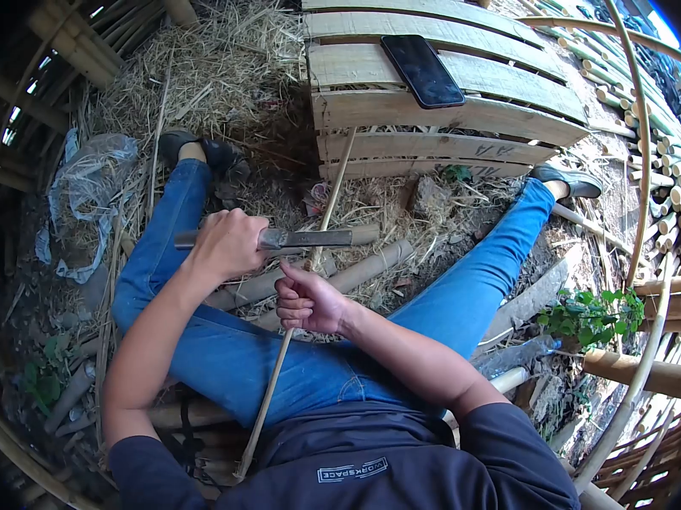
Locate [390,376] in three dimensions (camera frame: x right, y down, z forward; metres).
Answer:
(0.084, 0.206, 0.407)

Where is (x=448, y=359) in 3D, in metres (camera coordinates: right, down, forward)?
(0.153, 0.147, 0.328)

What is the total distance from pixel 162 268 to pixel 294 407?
363mm

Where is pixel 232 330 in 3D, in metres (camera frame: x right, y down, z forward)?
(-0.185, 0.128, 0.408)

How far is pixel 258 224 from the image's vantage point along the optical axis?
1.080 ft

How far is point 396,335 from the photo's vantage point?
36.1 centimetres

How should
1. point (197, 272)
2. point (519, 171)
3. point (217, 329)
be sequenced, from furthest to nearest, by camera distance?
point (519, 171) → point (217, 329) → point (197, 272)

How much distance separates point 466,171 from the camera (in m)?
0.593

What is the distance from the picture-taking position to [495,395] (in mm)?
295

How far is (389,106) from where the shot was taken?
34.5 centimetres

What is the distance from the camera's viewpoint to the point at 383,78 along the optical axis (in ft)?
1.007

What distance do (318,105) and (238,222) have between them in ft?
0.664

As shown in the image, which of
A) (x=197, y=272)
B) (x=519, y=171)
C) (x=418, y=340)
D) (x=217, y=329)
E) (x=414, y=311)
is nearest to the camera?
(x=197, y=272)

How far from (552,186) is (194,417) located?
118.8cm

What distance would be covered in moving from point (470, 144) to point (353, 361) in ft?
1.598

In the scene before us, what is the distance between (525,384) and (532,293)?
271 millimetres

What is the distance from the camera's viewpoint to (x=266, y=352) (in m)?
0.403

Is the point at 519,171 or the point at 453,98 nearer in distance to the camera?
the point at 453,98

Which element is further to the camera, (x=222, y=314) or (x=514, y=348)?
(x=514, y=348)

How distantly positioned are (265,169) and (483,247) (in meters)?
0.584

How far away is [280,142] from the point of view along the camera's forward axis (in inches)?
26.25

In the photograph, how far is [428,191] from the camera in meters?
0.601

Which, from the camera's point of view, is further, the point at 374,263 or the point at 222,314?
the point at 374,263
